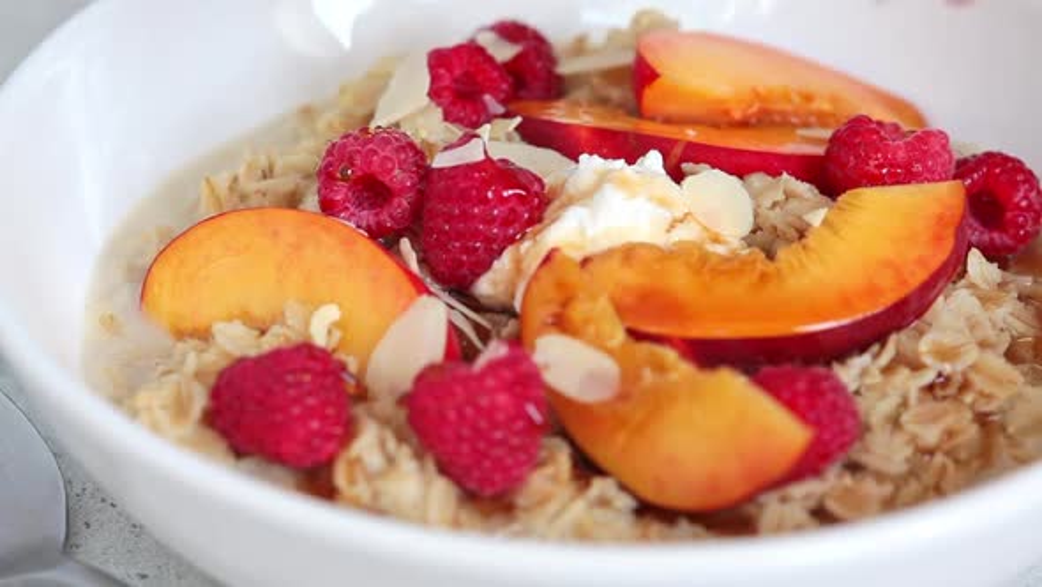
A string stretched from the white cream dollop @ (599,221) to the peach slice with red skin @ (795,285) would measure 0.033 m.
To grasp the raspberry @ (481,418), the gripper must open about 0.019 m.
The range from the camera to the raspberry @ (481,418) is 0.283 m.
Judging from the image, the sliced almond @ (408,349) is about 0.017 m long.
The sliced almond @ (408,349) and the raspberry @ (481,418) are 0.032 m apart.
